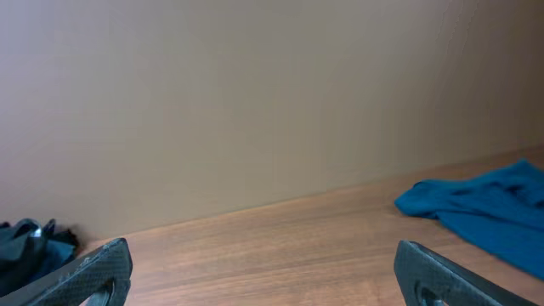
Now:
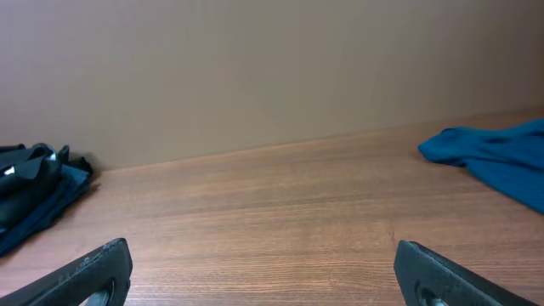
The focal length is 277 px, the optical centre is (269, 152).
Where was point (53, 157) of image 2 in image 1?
[38, 233]
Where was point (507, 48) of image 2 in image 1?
[458, 108]
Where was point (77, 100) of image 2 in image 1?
[67, 174]
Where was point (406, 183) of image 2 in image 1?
[387, 239]
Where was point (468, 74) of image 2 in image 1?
[430, 131]
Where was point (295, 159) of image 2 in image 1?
[282, 219]
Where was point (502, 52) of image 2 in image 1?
[455, 111]
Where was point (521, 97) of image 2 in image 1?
[479, 148]
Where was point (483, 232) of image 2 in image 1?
hidden
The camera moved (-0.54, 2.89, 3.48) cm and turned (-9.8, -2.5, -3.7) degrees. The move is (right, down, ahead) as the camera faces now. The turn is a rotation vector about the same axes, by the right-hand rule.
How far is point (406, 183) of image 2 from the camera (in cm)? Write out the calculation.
In image 1: (387, 239)
Lens distortion: small
With the camera's turn undone = (387, 239) rotated by (9.8, 2.5, 3.7) degrees = (392, 198)
Parallax in y = 198 - 183 = 15 px
Pixels from centre = 198 - 152 = 46 px
Depth = (focal length * move down - pixels from centre * move ahead) / parallax = (277 * 2.89 - 46 * 3.48) / 15 = (800.53 - 160.08) / 15 = 640.45 / 15 = 42.7 cm
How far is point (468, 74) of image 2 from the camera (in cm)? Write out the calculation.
In image 1: (430, 131)
Lens distortion: small
With the camera's turn undone = (430, 131) rotated by (9.8, 2.5, 3.7) degrees = (454, 93)
Parallax in y = 93 - 74 = 19 px
Pixels from centre = 93 - 152 = -59 px
Depth = (focal length * move down - pixels from centre * move ahead) / parallax = (277 * 2.89 - (-59) * 3.48) / 19 = (800.53 - (-205.32)) / 19 = 1005.85 / 19 = 52.9 cm
